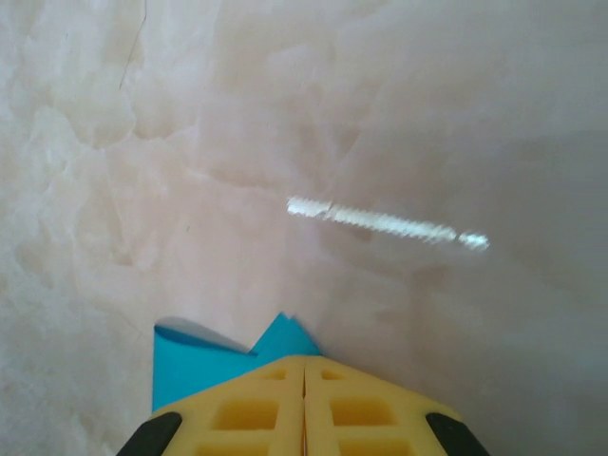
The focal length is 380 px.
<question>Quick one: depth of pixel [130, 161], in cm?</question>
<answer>About 12.5cm.</answer>
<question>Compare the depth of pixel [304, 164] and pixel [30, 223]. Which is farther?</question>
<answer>Pixel [30, 223].</answer>
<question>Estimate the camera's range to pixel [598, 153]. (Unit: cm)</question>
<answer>About 6.5cm.</answer>
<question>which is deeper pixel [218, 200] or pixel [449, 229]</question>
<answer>Pixel [218, 200].</answer>
